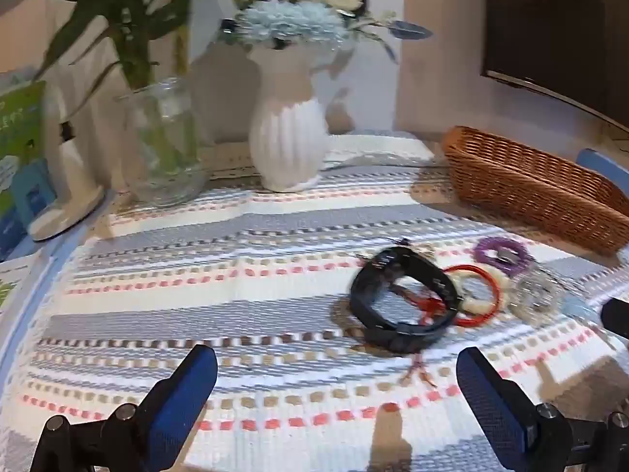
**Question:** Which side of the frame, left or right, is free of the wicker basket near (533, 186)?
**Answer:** Left.

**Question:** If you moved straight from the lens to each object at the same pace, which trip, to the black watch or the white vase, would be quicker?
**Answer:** The black watch.

